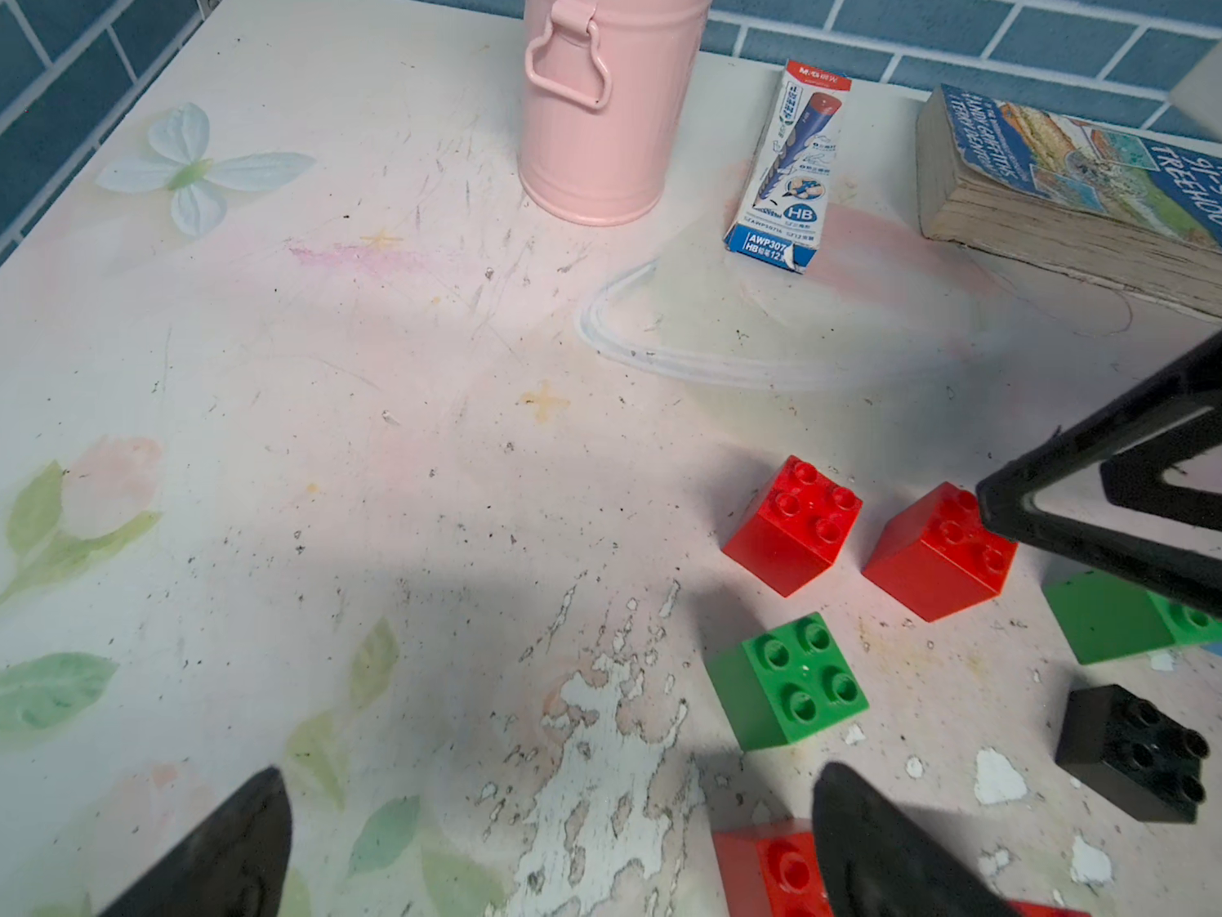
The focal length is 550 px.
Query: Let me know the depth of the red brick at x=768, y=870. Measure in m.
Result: Roughly 0.159 meters.
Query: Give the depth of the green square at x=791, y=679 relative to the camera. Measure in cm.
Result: Its depth is about 18.3 centimeters.
